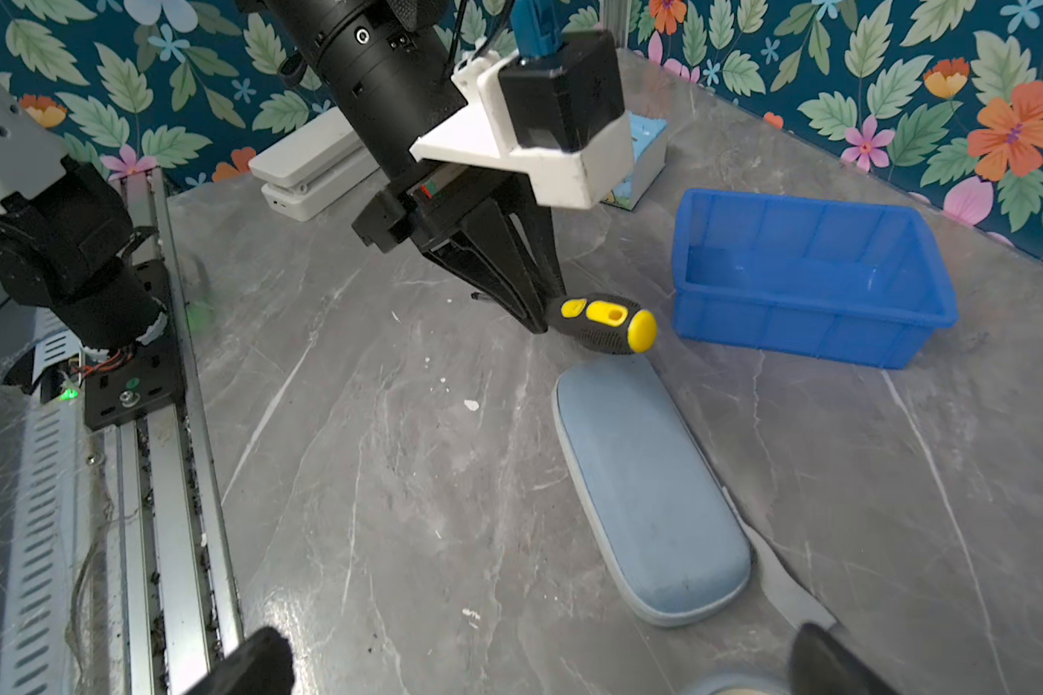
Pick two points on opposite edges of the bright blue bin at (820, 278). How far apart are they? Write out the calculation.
Actual size ≈ 13.9 cm
Edges: (808, 355), (822, 201)
Size in the image = √((822 − 808)² + (355 − 201)²) = 155 px
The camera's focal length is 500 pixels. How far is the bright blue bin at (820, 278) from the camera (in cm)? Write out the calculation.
Depth = focal length × actual size / size in the image = 500 × 13.9 / 155 = 44.8 cm
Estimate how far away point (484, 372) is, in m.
0.42
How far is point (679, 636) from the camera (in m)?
0.29
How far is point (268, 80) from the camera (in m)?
0.66
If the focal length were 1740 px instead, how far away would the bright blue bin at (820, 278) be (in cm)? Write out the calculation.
Depth = focal length × actual size / size in the image = 1740 × 13.9 / 155 = 156.0 cm
